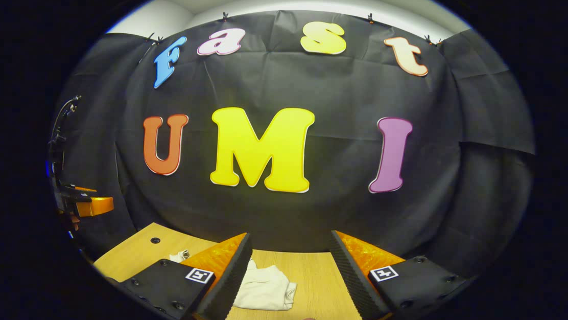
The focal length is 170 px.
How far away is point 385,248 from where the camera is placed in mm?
557

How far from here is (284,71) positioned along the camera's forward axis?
51.3 cm

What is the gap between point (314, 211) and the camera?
0.55 m

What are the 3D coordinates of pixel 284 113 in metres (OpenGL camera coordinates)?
(0.002, 0.177, -0.525)

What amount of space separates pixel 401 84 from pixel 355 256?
2.325 feet

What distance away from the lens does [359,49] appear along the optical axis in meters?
0.48

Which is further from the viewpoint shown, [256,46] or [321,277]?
[256,46]

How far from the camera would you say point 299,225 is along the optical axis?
56.8 centimetres

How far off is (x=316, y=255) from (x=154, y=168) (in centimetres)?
86.6

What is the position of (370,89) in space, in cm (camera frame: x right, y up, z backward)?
(31.7, 30.0, -49.1)

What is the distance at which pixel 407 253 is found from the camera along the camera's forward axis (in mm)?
519

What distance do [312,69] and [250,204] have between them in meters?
0.60

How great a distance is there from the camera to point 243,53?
51.5 centimetres

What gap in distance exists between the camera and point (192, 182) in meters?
0.57

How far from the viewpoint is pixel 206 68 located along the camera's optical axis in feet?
1.70

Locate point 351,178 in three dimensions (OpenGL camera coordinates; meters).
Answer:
(0.235, -0.073, -0.530)

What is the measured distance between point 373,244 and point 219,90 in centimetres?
96.4

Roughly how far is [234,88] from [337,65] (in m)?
0.40

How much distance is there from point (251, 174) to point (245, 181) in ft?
0.12
